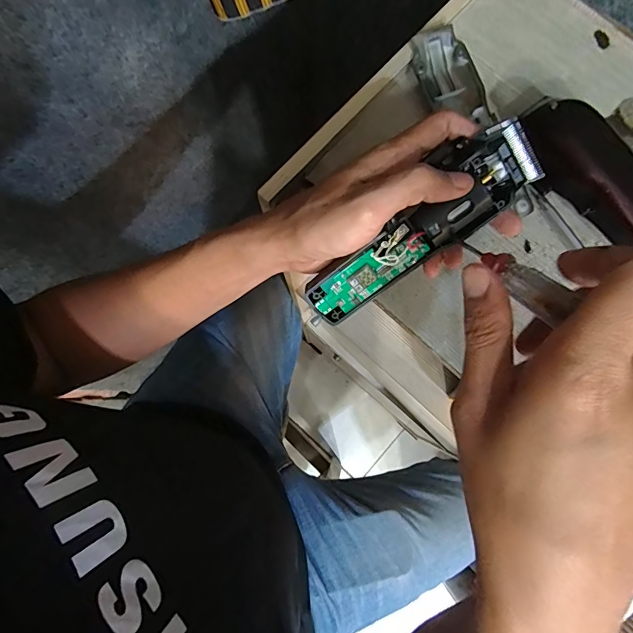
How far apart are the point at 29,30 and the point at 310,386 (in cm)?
97.5

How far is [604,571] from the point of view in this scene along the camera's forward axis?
0.15 meters

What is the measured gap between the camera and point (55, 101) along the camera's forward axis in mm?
412

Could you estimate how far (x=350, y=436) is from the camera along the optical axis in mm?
1165

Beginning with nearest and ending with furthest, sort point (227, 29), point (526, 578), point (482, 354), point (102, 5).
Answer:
point (526, 578) < point (482, 354) < point (102, 5) < point (227, 29)

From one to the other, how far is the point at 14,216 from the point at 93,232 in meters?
0.12

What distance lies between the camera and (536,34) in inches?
13.75

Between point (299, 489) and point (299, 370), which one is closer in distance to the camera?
point (299, 489)

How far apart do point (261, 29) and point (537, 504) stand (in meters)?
0.61

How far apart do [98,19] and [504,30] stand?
14.07 inches

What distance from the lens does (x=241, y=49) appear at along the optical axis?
1.827ft

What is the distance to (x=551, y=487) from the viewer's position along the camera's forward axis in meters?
0.15

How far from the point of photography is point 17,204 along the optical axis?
456 millimetres

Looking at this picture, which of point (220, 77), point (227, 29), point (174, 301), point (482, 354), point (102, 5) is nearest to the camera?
point (482, 354)

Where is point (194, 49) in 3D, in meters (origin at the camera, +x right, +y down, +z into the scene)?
(-0.144, -0.314, 0.503)

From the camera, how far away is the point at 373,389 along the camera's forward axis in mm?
1167

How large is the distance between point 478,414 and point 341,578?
0.46 metres

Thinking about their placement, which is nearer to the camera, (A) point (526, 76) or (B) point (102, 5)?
(A) point (526, 76)

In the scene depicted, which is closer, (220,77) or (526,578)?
(526,578)

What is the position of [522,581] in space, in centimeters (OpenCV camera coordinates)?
(7.7, 9.9, 15.9)

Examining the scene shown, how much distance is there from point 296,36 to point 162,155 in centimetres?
24.7

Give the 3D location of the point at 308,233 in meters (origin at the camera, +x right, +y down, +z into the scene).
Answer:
(-0.005, -0.051, 0.261)

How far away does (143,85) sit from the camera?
0.48m
